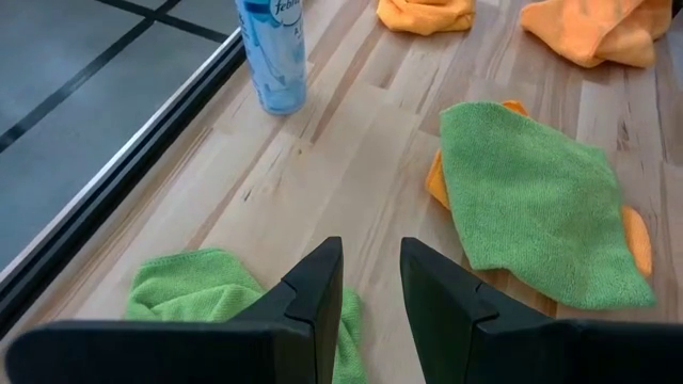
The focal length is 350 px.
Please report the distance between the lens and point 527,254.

About 10.7 inches.

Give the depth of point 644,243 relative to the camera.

About 12.3 inches.

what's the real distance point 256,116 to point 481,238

About 10.7 inches.

